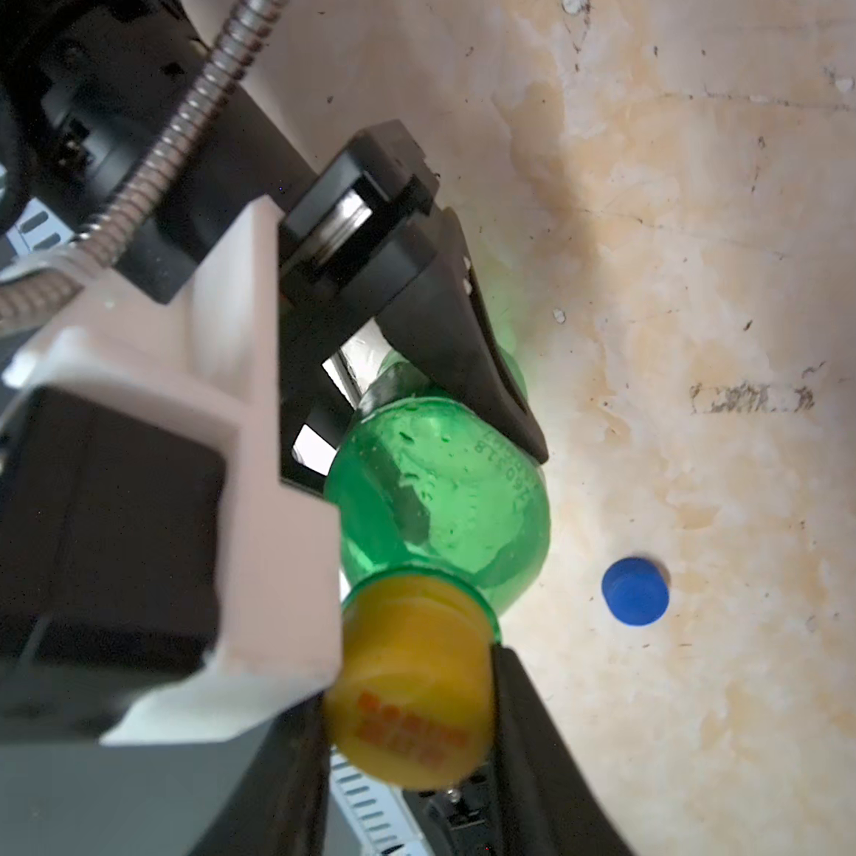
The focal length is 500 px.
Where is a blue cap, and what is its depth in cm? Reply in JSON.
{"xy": [636, 592], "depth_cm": 26.5}
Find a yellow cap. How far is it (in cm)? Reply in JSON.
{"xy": [411, 706], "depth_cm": 7.9}
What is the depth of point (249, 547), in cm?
6.6
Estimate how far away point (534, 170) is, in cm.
22.6
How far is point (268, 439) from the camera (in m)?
0.077
